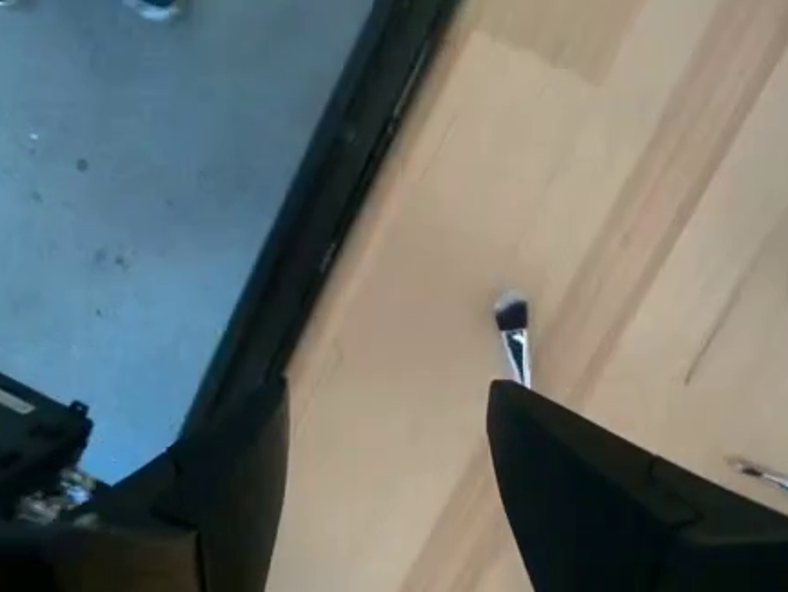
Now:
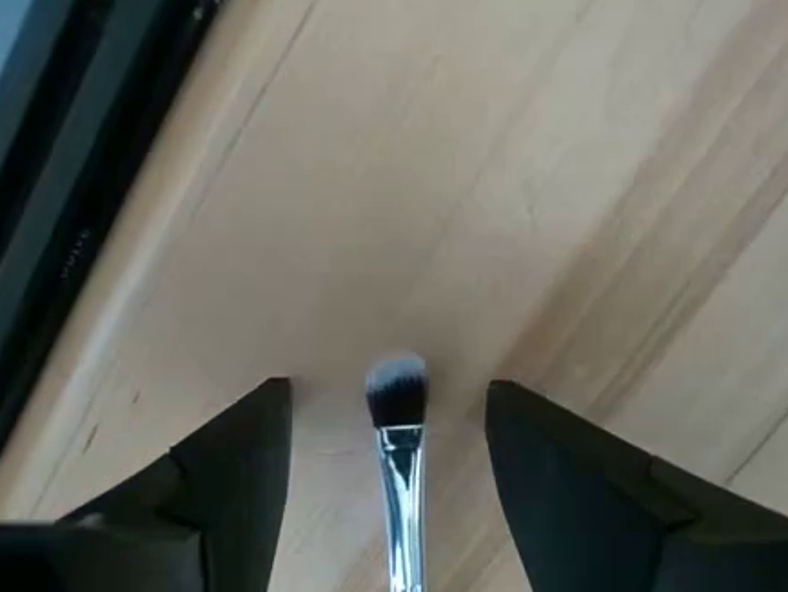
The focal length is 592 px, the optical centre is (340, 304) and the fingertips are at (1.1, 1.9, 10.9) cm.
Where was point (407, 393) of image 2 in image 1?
[517, 311]
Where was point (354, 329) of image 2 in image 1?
[486, 280]
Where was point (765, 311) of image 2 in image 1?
[708, 245]
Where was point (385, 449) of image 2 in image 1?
[507, 344]
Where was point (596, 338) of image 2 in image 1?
[616, 272]
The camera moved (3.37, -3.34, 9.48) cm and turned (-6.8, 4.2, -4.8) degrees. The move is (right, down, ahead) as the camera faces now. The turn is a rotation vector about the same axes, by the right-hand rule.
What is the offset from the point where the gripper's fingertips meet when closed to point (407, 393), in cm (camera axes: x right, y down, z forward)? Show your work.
Same point in image 1: (517, 311)
Lens distortion: small
Corrected for the turn = (517, 311) rotated by (6.8, -4.2, 4.8) degrees = (473, 254)
Disparity in y = 254 − 393 = -139 px
Pixels from centre = 254 − 304 = -50 px
Depth = (focal length × move down − pixels from centre × move ahead) / disparity = (592 × (-3.34) − (-50) × 9.48) / (-139) = (-1977.28 − (-474)) / (-139) = -1503.28 / (-139) = 10.8 cm
Right of the camera = (x − centre x) × depth / focal length = (407 − 340) × 10.8 / 592 = 1.2 cm
Down from the camera = (y − centre y) × depth / focal length = (393 − 304) × 10.8 / 592 = 1.6 cm
Offset = (right, down, depth) − fingertips = (1.2, 1.6, 10.8) − (1.1, 1.9, 10.9) = (0.1, -0.3, -0.1) cm
Between the fingers? yes
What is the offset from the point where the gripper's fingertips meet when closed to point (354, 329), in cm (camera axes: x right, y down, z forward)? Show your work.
Same point in image 1: (486, 280)
Lens distortion: small
Corrected for the turn = (486, 280) rotated by (6.8, -4.2, 4.8) degrees = (446, 220)
Disparity in y = 220 − 329 = -109 px
Pixels from centre = 220 − 304 = -84 px
Depth = (focal length × move down − pixels from centre × move ahead) / disparity = (592 × (-3.34) − (-84) × 9.48) / (-109) = (-1977.28 − (-796.32)) / (-109) = -1180.96 / (-109) = 10.8 cm
Right of the camera = (x − centre x) × depth / focal length = (354 − 340) × 10.8 / 592 = 0.3 cm
Down from the camera = (y − centre y) × depth / focal length = (329 − 304) × 10.8 / 592 = 0.5 cm
Offset = (right, down, depth) − fingertips = (0.3, 0.5, 10.8) − (1.1, 1.9, 10.9) = (-0.8, -1.4, -0.1) cm
Between the fingers? maybe
